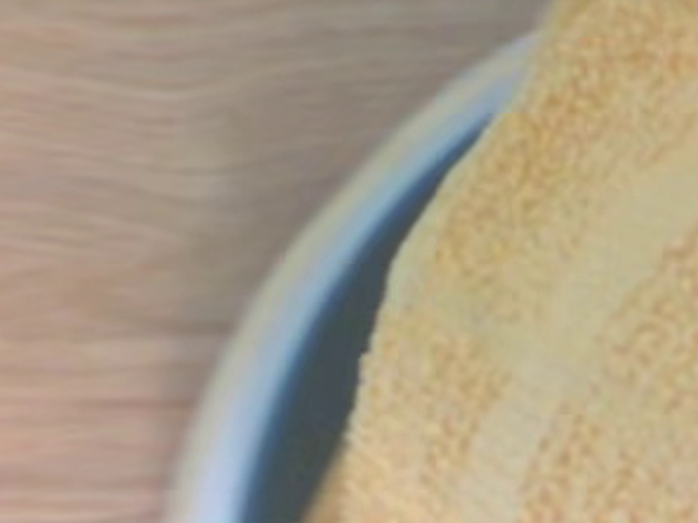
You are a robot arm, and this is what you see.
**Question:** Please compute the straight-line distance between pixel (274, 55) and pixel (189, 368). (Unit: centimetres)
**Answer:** Approximately 6.3 cm

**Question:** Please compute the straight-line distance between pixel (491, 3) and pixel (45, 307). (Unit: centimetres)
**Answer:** Approximately 10.7 cm

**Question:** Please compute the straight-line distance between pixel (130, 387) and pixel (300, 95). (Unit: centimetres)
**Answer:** Approximately 6.7 cm

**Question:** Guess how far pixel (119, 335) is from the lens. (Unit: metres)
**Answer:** Approximately 0.284 m

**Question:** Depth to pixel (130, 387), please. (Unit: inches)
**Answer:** Approximately 11.1 in

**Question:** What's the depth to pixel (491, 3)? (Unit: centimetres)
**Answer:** Approximately 26.4 cm

